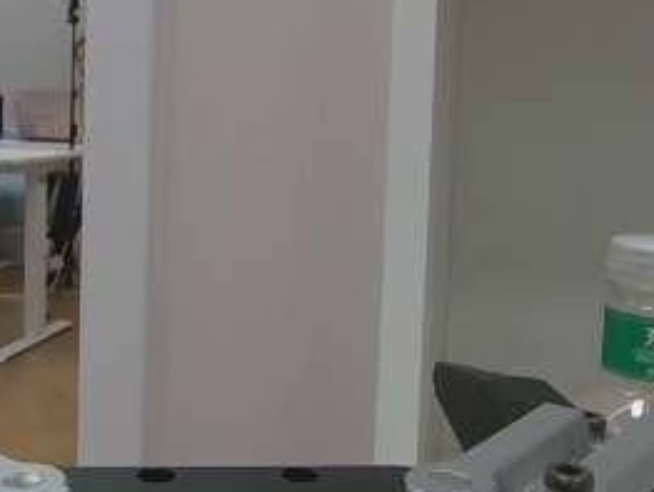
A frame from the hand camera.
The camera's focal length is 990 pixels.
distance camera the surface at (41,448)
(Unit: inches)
~103 inches
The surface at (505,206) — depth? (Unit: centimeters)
~65 centimeters
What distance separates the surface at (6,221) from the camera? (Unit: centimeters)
~476 centimeters
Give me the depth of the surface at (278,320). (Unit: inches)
~28 inches
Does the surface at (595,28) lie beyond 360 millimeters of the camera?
yes
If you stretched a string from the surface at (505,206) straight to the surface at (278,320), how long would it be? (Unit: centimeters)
~17 centimeters
